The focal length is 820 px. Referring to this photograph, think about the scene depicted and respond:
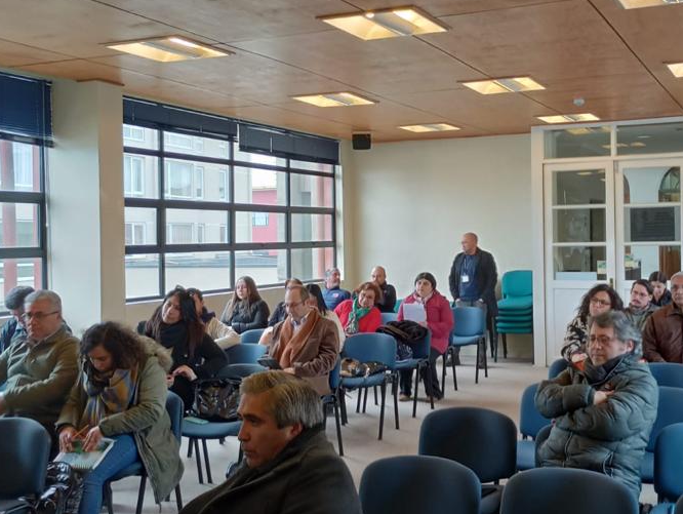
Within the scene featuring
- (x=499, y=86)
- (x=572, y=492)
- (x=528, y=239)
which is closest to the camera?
(x=572, y=492)

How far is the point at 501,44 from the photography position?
5.78 meters

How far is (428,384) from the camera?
25.9ft

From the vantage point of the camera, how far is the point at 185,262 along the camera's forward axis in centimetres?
936

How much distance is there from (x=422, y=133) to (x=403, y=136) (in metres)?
0.38

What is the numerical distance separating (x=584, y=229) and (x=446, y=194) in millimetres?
2373

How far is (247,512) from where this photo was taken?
2.37m

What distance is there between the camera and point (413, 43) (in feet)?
18.9

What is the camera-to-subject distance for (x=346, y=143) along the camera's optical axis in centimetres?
1203

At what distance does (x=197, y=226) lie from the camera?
955cm

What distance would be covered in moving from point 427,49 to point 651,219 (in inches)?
192

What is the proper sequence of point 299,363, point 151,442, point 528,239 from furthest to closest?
point 528,239 → point 299,363 → point 151,442

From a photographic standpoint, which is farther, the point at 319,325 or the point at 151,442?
the point at 319,325

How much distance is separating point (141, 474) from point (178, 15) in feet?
8.93

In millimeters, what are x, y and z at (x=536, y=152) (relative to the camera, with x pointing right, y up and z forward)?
(2445, 1310, 10060)

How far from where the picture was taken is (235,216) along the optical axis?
1016 cm

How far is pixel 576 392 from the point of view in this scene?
349cm

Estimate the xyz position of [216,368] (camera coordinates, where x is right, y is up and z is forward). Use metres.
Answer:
(-0.86, -0.77, 5.76)

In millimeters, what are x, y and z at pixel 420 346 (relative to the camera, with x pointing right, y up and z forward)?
(735, -822, 7516)

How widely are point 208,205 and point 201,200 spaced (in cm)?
13

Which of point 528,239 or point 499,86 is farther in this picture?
point 528,239

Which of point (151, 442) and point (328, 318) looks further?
point (328, 318)

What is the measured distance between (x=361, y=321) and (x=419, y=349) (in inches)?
26.8
